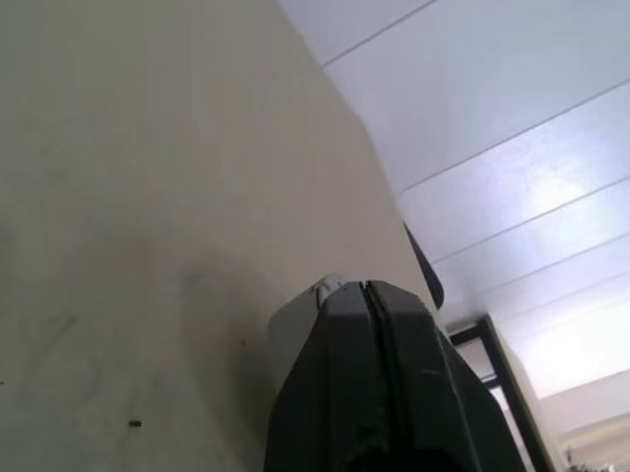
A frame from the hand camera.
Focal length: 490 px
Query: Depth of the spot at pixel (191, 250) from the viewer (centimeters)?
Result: approx. 18.9 cm
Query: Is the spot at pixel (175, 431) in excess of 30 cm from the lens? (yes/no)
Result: no
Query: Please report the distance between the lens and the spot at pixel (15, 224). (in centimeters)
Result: approx. 12.8 cm
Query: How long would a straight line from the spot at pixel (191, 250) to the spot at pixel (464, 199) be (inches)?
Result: approx. 29.8 in
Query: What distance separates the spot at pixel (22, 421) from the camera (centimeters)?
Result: approx. 10.5 cm
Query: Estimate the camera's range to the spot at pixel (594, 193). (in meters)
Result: approx. 0.905 m
